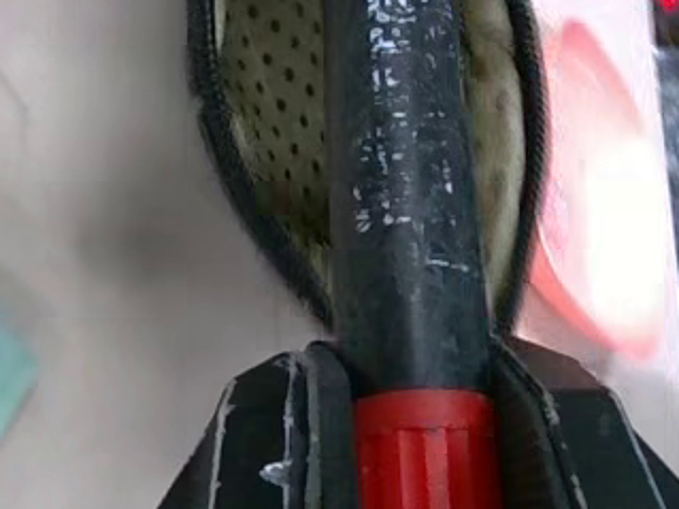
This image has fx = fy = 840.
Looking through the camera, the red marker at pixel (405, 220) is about 0.10 metres away.
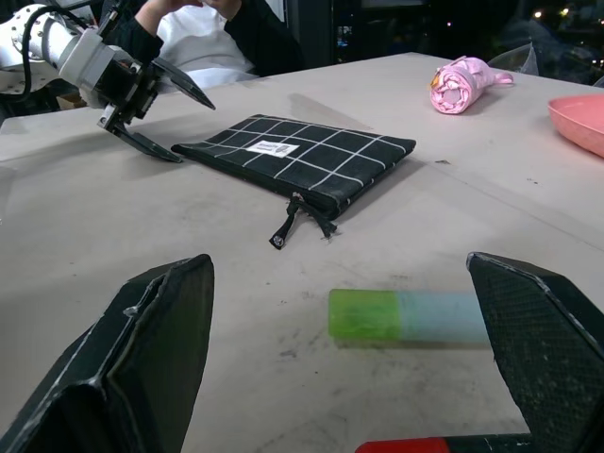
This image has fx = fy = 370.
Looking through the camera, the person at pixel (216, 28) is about 0.89 metres away.
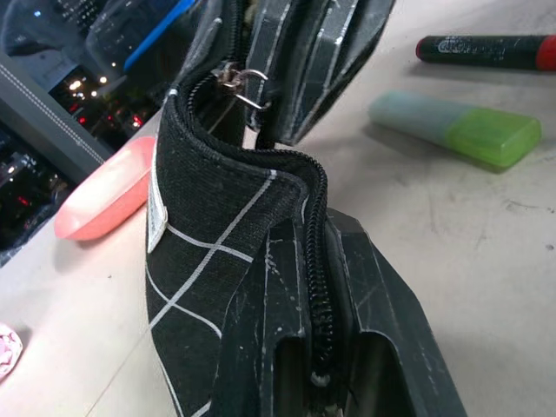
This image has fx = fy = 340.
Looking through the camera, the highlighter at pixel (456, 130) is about 0.18 metres away.
